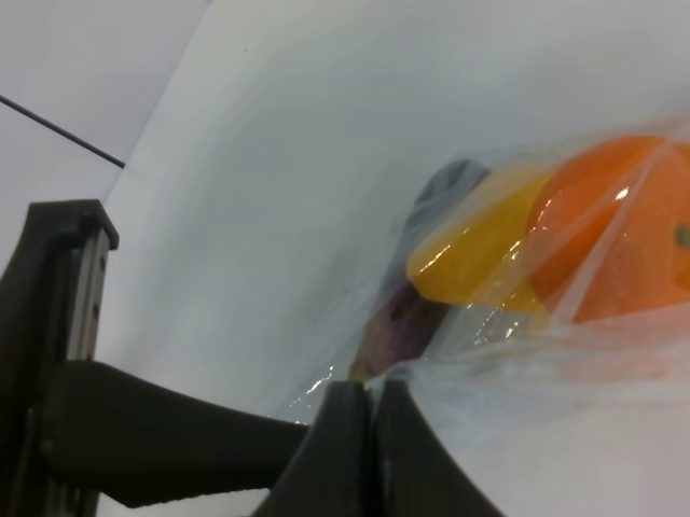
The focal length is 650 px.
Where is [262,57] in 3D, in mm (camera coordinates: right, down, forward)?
(-79, -189, 617)

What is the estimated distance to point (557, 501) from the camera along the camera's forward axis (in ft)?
0.923

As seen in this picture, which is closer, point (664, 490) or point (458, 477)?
point (458, 477)

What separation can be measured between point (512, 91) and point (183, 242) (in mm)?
319

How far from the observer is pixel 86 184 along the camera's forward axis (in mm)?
736

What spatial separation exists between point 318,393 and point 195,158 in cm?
31.1

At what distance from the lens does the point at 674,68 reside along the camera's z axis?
0.326m

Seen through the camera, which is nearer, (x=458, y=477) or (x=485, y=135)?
(x=458, y=477)

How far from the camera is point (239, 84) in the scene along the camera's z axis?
0.626 m

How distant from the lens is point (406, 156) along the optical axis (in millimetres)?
436

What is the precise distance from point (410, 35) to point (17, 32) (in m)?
0.399

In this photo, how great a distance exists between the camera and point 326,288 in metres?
0.439

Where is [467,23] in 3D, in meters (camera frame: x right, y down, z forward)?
(0.081, -0.160, 0.447)

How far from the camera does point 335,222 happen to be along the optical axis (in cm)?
45.9

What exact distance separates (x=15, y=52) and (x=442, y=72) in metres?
0.441

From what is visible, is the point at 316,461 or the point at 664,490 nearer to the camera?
the point at 316,461

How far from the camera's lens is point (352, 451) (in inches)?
3.59
